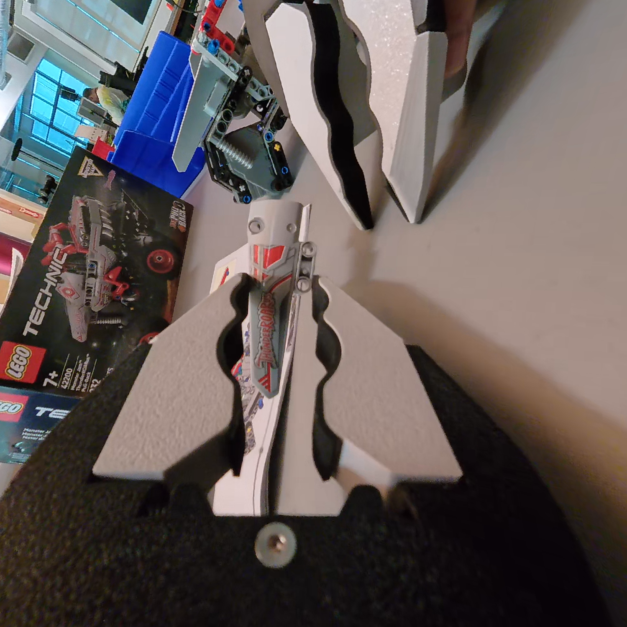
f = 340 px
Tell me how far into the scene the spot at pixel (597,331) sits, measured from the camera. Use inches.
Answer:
3.9 inches
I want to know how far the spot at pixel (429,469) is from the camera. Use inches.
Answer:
2.6 inches
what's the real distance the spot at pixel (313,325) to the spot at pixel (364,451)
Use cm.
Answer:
11.8 centimetres
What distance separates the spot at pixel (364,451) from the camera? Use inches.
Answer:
2.7 inches
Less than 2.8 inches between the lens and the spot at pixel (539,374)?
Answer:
No
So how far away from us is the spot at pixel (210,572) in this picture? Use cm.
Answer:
4.6 centimetres
